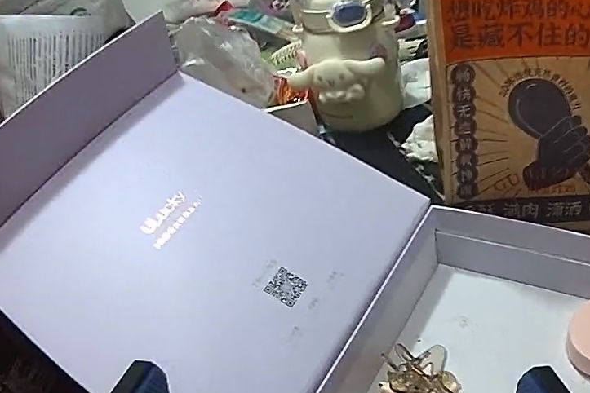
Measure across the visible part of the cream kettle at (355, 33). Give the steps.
Physical size ~ 9.4 cm
Edge pixels: (298, 37), (395, 31)
Apparent size = sqrt((395 - 298)**2 + (37 - 31)**2) = 97 px
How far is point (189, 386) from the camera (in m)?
0.239
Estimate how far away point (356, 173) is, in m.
0.336
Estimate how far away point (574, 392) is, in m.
0.268
